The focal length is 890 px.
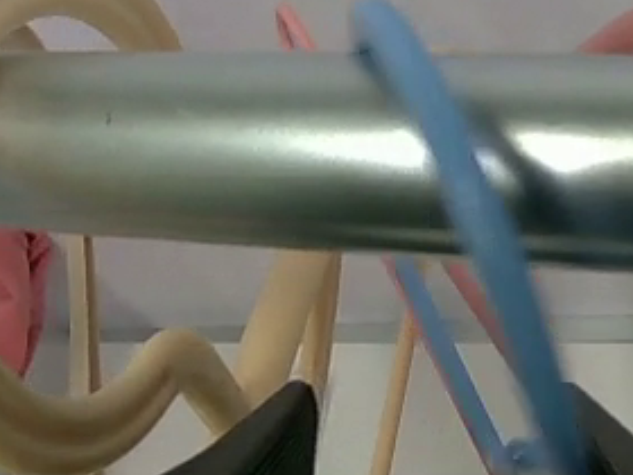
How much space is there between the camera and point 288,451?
124mm

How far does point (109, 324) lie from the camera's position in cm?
77.4

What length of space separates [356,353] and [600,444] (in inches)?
22.44

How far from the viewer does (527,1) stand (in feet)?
1.34

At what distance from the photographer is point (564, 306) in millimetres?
619

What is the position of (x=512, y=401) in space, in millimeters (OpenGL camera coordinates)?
(138, -115, -607)

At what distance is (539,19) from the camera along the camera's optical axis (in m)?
0.41

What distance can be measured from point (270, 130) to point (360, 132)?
0.034ft

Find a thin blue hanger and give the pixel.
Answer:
[466,227]

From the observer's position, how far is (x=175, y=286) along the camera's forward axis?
0.70 m

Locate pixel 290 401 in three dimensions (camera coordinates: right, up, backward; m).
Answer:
(-0.004, -0.025, -0.134)

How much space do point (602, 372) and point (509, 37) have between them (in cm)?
27.6

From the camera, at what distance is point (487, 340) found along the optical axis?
25.32 inches

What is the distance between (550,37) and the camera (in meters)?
0.42
